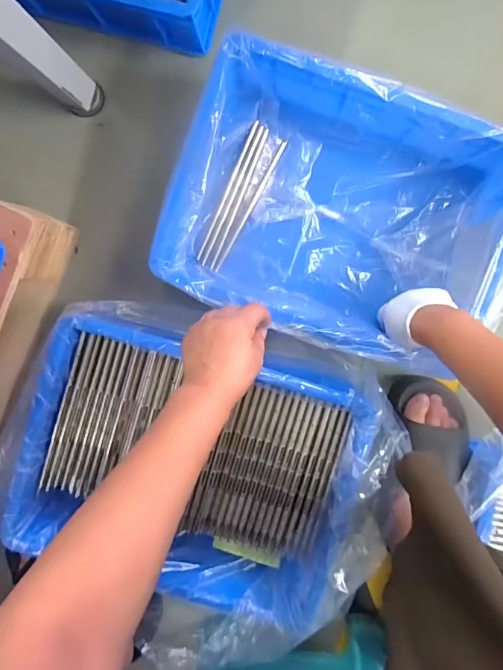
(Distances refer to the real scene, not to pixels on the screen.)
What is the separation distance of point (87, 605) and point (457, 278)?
1.790 ft

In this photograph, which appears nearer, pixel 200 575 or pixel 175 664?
pixel 175 664

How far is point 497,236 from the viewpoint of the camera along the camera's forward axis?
488mm

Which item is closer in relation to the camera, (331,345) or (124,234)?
(331,345)

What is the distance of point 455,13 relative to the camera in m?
0.501

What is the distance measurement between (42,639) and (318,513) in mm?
364

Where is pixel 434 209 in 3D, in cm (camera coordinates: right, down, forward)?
(26.3, -18.1, 57.2)

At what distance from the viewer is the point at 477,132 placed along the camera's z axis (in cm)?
46.7

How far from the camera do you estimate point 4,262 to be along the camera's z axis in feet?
1.724

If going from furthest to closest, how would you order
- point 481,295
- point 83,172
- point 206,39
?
1. point 83,172
2. point 206,39
3. point 481,295

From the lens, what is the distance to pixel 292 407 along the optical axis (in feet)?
1.781

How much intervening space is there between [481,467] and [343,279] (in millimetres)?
291

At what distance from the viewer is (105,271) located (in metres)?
0.623

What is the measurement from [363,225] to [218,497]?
409mm

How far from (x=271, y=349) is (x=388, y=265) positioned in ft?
0.678

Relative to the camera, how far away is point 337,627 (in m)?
0.670

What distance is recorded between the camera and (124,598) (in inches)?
11.88

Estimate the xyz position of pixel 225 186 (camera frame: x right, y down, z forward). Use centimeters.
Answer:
(-3.6, -21.2, 57.9)

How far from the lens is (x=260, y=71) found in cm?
48.9

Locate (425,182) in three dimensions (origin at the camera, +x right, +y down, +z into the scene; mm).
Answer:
(242, -212, 550)

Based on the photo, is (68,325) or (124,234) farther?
(124,234)

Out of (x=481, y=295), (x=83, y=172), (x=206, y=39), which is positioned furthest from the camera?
(x=83, y=172)
